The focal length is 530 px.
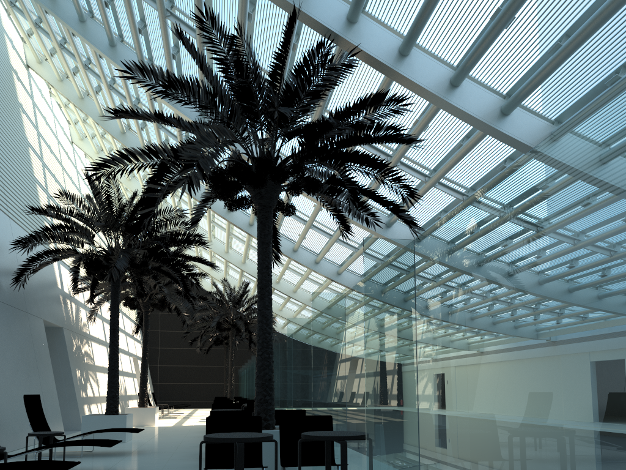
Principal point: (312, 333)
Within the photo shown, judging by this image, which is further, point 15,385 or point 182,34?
point 15,385

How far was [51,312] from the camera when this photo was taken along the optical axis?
1575 cm

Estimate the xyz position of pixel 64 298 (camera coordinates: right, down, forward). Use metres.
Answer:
(-8.24, -1.19, 17.68)

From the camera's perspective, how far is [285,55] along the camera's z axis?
795 cm

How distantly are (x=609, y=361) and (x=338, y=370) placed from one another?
535 centimetres

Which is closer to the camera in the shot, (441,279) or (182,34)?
(441,279)

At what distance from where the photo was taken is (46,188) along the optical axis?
18.5 metres

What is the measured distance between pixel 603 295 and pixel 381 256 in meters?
2.65

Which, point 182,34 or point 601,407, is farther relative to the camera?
point 182,34

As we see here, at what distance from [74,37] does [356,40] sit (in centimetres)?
1109

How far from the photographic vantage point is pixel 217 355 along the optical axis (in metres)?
38.0

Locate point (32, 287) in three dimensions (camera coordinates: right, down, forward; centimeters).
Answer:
(-761, -127, 1448)

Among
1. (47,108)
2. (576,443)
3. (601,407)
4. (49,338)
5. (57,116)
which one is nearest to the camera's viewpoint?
(601,407)

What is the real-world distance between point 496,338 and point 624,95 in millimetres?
1605

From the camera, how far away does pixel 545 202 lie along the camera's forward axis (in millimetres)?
3076

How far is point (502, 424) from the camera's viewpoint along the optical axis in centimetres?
351

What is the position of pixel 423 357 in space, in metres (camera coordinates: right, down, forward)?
(1.01, 0.21, 4.86)

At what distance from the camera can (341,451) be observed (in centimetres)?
502

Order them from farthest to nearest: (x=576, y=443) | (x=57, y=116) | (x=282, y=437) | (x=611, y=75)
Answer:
(x=57, y=116) → (x=611, y=75) → (x=282, y=437) → (x=576, y=443)

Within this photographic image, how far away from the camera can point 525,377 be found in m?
3.25

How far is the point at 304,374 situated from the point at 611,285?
823cm

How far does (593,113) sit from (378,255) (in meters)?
2.53

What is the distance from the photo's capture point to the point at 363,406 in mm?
6846
